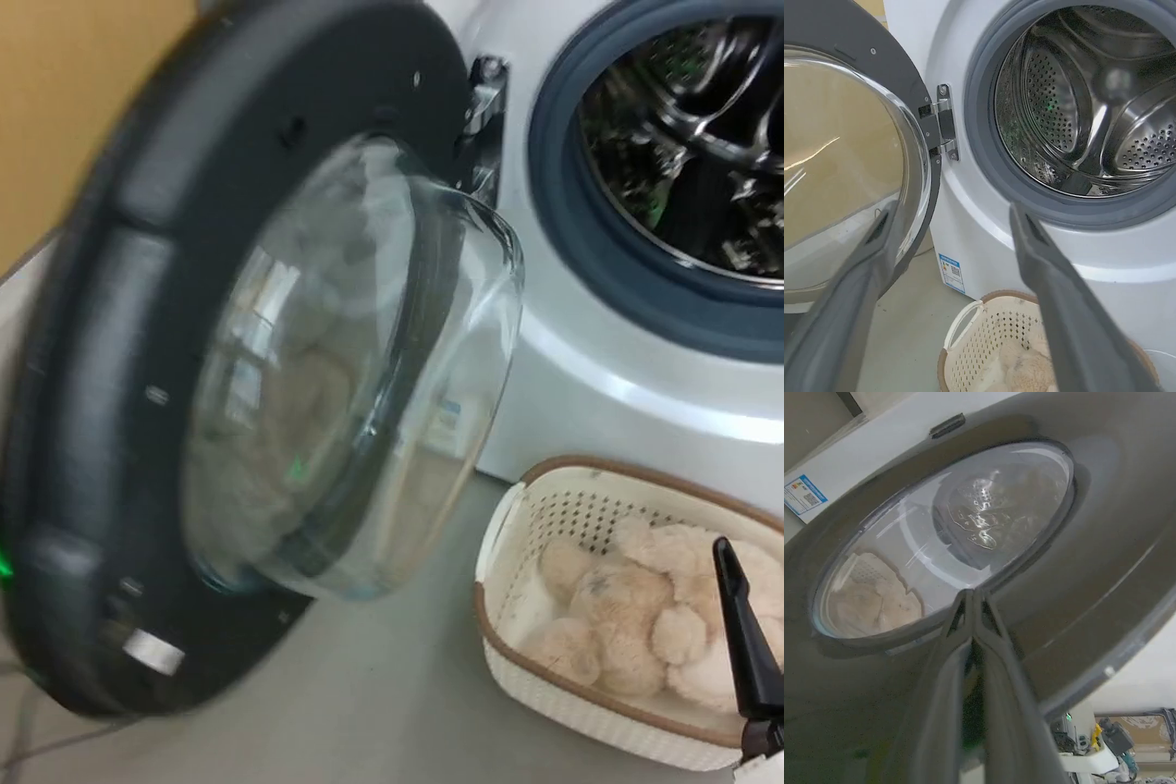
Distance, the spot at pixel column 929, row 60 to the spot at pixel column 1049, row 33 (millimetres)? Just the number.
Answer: 396
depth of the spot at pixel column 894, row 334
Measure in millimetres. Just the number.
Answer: 659
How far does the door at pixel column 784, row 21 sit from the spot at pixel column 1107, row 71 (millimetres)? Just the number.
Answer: 659
